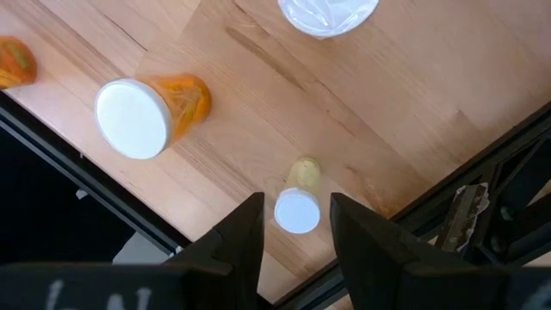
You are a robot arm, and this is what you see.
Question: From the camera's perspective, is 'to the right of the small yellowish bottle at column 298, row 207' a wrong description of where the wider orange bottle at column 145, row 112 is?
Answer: Yes.

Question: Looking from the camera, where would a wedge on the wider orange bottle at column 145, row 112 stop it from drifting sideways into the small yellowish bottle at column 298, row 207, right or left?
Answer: Right.

